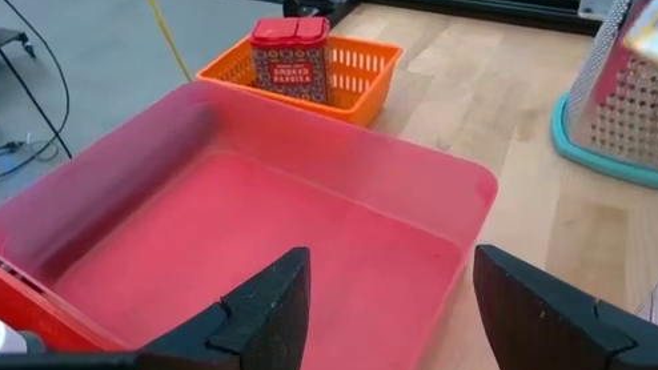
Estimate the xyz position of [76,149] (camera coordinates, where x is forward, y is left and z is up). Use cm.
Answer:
(177.6, 101.3, 14.2)

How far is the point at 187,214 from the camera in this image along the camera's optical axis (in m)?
0.34

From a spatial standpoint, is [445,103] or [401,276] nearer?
[401,276]

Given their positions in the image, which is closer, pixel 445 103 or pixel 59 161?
pixel 445 103

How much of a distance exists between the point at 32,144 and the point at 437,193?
79.26 inches

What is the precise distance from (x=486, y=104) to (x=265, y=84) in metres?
0.21

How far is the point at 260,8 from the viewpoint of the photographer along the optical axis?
104.63 inches

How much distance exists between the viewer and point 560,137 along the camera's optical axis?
35.2 cm

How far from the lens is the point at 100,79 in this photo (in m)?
2.18

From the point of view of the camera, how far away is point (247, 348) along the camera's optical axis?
0.06 meters

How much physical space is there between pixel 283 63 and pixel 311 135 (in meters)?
0.09

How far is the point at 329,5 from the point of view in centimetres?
54.0

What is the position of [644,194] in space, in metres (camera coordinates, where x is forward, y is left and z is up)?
(0.312, -0.238, -0.008)

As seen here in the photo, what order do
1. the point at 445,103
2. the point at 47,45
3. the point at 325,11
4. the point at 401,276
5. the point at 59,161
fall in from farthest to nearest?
the point at 47,45 > the point at 59,161 > the point at 325,11 > the point at 445,103 > the point at 401,276

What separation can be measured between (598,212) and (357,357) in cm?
20.6

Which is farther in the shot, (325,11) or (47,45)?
(47,45)

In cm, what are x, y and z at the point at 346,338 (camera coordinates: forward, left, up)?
(25.4, -1.1, -9.1)

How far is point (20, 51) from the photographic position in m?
2.45

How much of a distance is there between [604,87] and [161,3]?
3029 millimetres

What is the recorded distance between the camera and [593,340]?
0.195 ft

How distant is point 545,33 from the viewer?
0.50 meters

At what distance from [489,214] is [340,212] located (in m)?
0.11

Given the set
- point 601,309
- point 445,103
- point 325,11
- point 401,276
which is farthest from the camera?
point 325,11
